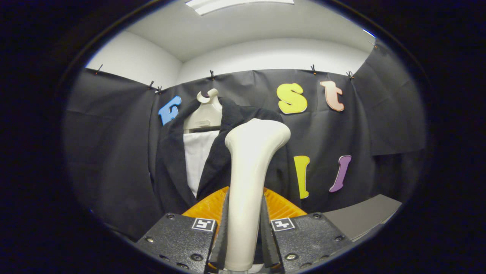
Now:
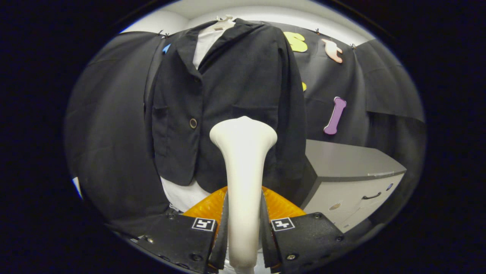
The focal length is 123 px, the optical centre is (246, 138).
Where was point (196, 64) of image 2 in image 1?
[192, 191]
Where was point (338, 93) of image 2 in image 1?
[342, 149]
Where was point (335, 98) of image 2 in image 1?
[340, 158]
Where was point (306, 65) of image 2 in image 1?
[308, 130]
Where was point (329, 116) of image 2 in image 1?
[334, 178]
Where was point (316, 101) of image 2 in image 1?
[320, 170]
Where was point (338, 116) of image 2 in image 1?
[343, 173]
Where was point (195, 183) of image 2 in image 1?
hidden
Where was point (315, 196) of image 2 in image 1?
hidden
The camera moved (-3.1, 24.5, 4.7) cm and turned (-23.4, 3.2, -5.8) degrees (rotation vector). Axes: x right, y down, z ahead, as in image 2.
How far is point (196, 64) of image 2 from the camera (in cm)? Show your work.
Same point in image 1: (192, 191)
Lens distortion: too large to triangulate
Depth ≈ 24.3 cm
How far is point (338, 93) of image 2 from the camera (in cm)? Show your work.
Same point in image 1: (342, 149)
Lens distortion: too large to triangulate
Depth ≈ 58.6 cm
